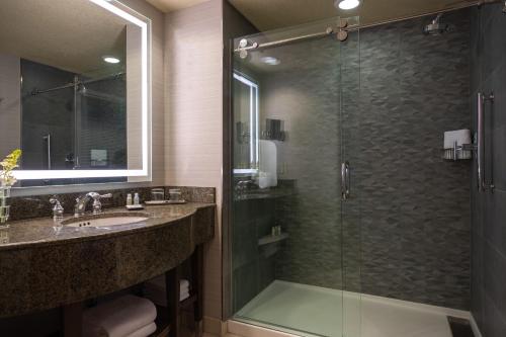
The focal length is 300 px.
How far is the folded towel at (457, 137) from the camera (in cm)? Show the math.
Edge pixels: (443, 141), (471, 137)
Actual size ≈ 21.4 cm
Apparent size = √((471 − 443)² + (141 − 137)²) = 28 px
Depth = focal length × actual size / apparent size = 300 × 21.4 / 28 = 229.3 cm
